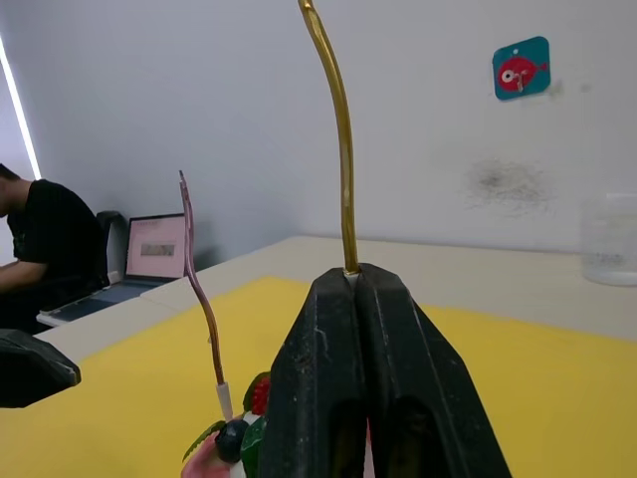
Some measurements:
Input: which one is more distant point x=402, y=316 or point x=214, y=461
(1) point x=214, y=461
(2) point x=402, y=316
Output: 1
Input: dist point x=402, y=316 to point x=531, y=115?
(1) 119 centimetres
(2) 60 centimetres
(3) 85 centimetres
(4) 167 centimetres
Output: 2
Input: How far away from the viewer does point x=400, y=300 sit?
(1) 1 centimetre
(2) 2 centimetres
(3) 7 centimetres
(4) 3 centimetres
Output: 3
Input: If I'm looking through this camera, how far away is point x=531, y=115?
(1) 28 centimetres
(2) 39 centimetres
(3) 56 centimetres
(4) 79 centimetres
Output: 3
